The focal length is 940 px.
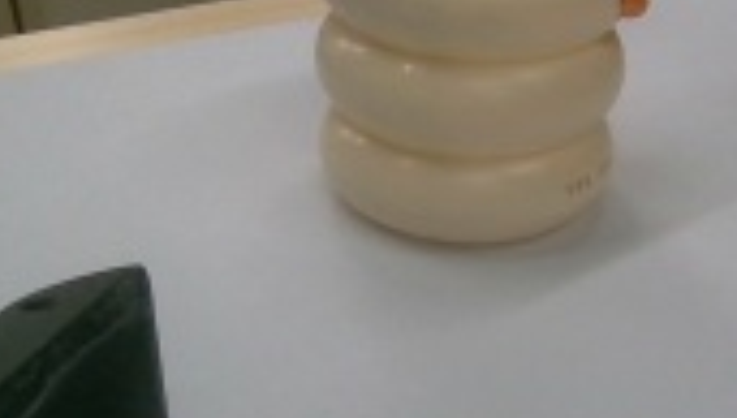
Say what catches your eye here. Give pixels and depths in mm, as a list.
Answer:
- holder [471,62]: 273 mm

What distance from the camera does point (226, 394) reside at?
0.830ft

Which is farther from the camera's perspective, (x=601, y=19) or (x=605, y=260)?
(x=605, y=260)

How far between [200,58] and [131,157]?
93mm

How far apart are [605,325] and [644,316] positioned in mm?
13

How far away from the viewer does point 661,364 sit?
256 mm

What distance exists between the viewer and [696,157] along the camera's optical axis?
360 millimetres

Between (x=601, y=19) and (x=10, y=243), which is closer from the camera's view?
(x=601, y=19)

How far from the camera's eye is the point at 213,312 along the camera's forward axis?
283 millimetres

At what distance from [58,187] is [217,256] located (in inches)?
2.92

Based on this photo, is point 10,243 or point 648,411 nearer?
point 648,411

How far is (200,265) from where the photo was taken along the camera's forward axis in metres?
0.304

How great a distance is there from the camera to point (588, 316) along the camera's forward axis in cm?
27.5

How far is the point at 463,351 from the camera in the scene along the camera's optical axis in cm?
26.4

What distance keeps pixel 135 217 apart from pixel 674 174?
196mm

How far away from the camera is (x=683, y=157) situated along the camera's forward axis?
1.181ft

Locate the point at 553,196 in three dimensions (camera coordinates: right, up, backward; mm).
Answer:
(60, 4, -297)

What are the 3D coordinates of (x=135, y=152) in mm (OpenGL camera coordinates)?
(-84, 20, -366)
